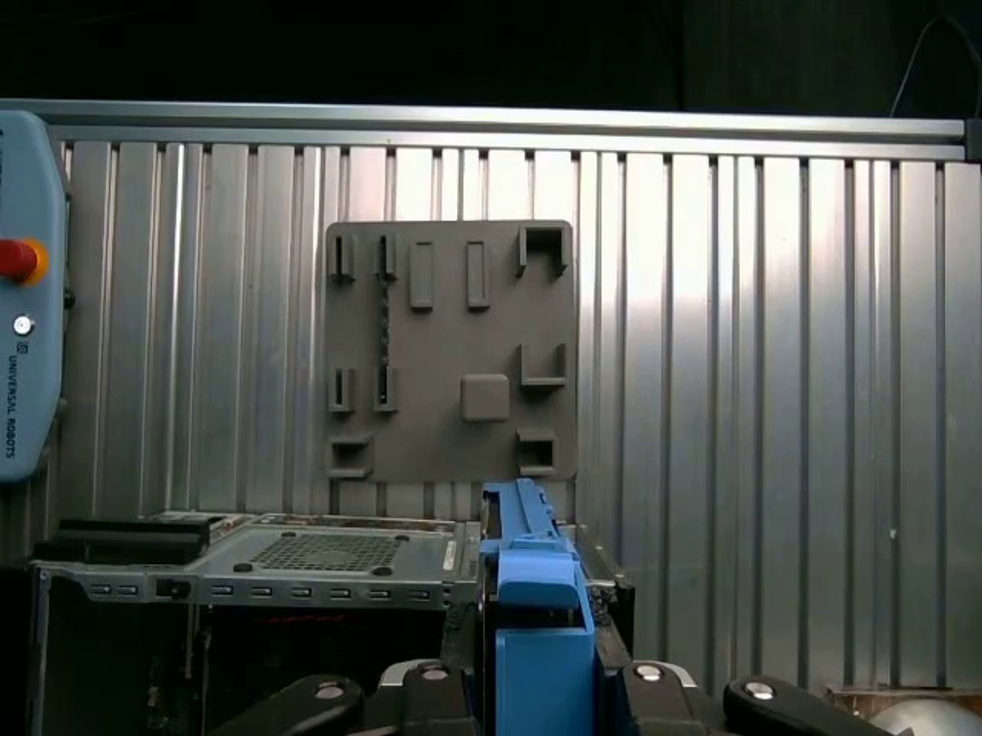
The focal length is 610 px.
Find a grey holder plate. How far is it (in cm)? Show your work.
Pixel: (451, 318)
Opposite edges: (449, 223), (452, 481)
Apparent span = sqrt((452 - 449)^2 + (481 - 223)^2) = 258 px
Physical span: about 21.5 cm
Distance from the camera = focal length * physical span / apparent span = 610 * 21.5 / 258 = 50.8 cm
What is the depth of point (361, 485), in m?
0.507
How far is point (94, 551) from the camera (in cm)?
35.7
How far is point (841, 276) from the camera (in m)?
0.519
